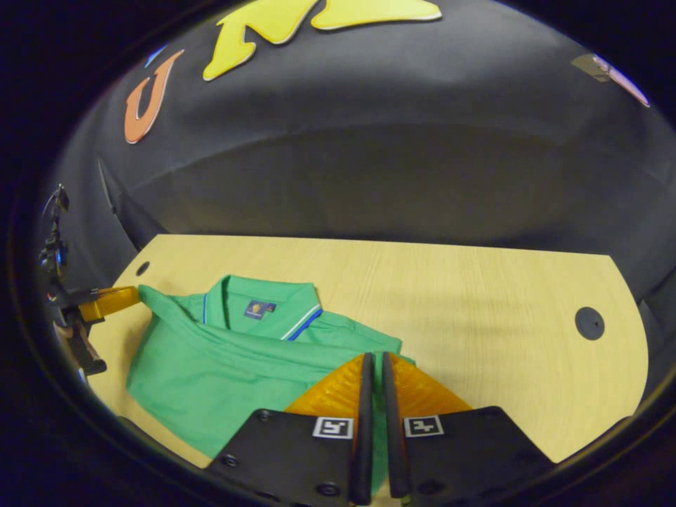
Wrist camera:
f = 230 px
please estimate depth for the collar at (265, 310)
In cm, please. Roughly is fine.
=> About 25 cm.
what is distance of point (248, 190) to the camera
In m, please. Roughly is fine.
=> About 0.33 m.
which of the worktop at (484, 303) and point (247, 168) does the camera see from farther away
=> Point (247, 168).
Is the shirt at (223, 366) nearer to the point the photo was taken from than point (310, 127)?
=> Yes.
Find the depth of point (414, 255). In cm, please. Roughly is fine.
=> About 28 cm.
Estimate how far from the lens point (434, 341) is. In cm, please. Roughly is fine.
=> About 18 cm.
